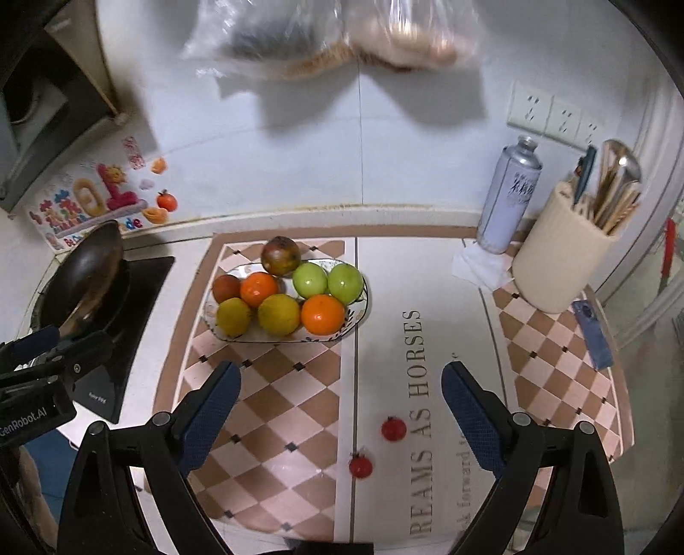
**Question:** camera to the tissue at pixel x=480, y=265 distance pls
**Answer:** 45.1 cm

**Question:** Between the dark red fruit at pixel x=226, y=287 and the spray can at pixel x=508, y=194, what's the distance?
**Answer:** 50.5 cm

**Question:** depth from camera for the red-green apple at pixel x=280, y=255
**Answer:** 39.9 cm

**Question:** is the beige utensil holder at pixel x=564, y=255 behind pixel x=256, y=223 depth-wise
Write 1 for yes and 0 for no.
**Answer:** 0

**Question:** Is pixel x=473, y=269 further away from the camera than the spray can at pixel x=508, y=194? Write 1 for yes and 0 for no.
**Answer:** 1

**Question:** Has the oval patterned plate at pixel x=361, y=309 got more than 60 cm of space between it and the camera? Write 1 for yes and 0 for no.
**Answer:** 0

